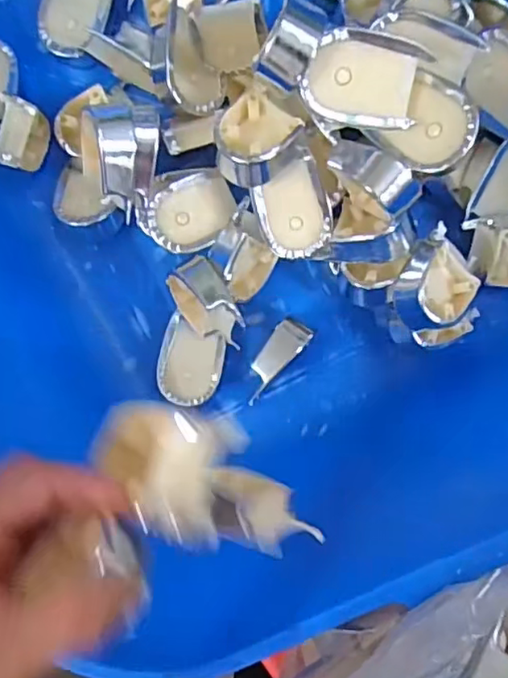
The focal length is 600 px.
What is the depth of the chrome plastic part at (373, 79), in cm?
35.3
